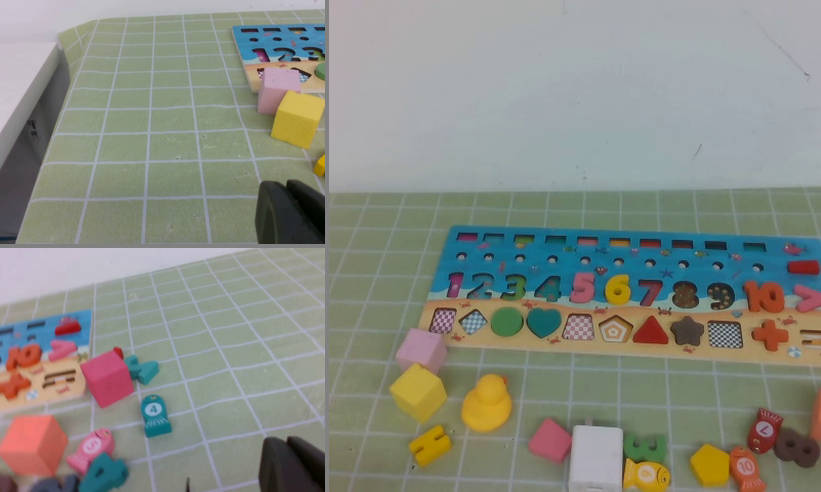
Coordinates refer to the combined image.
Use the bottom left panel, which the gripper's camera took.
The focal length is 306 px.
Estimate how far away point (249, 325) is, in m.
0.385
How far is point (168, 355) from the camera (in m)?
0.359
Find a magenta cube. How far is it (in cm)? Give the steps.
Position in the image: (108, 378)
Edges: (98, 355), (120, 399)
Size in the image = sqrt((120 - 98)^2 + (399 - 355)^2) = 49 px
Physical size: about 4.9 cm
Distance from the camera = focal length * physical size / size in the image = 306 * 4.9 / 49 = 30.6 cm
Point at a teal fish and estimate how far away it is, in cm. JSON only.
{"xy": [155, 416], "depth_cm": 27.1}
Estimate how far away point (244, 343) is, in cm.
35.8
